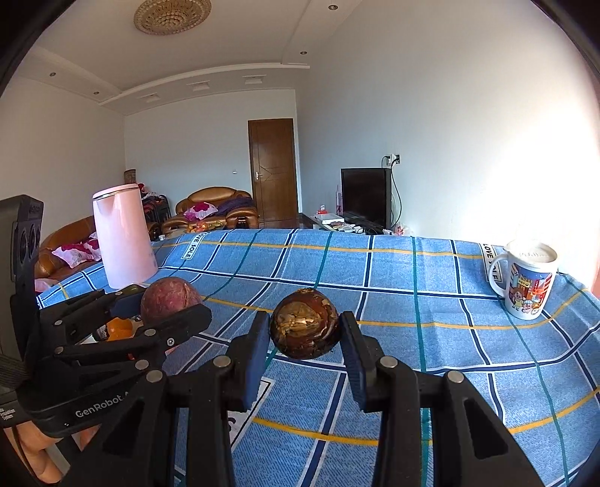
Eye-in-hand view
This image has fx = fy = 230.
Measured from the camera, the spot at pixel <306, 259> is 405 mm away.
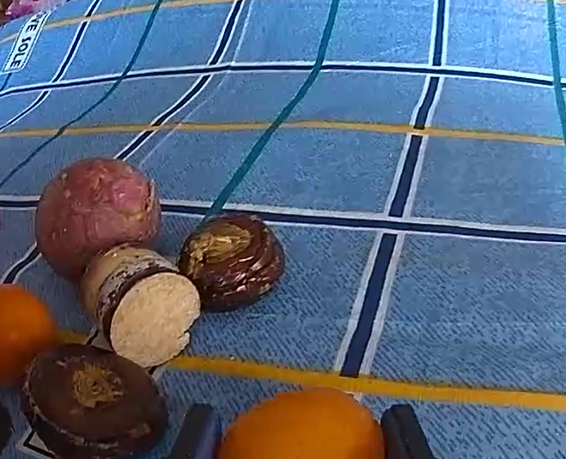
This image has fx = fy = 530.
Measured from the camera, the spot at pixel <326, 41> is 351 mm away.
